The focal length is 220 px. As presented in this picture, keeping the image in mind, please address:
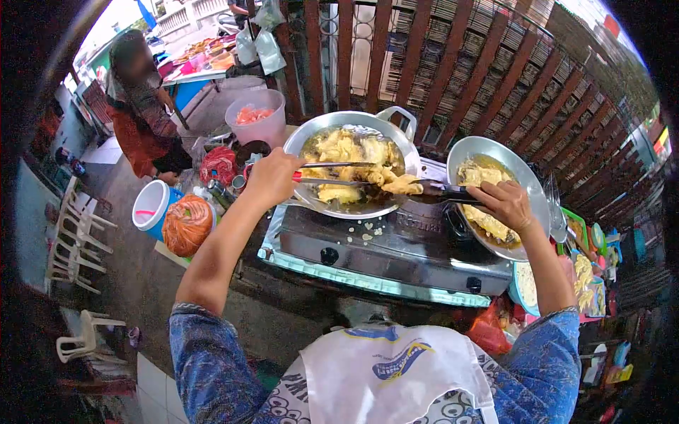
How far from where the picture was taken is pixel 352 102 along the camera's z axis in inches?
48.70

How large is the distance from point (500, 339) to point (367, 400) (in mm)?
682

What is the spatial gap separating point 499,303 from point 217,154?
136.2cm

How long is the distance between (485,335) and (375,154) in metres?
0.71

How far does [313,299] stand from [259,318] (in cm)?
36.0

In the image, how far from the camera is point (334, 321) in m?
1.17

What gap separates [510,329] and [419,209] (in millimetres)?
571

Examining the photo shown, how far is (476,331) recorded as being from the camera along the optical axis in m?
0.59

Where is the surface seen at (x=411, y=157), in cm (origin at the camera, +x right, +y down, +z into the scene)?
(16.2, -15.8, 52.0)

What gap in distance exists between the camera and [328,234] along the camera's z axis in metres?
0.53

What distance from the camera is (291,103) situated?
122.3cm

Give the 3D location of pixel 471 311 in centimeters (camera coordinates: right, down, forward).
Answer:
(44.0, 32.5, 63.5)

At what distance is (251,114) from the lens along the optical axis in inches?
38.72

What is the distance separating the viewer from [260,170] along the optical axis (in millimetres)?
309

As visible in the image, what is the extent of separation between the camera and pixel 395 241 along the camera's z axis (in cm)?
52.8

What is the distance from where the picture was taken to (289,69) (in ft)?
3.35

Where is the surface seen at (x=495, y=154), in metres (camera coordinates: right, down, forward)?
(0.472, -0.211, 0.556)

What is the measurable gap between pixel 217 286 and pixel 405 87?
4.212 feet
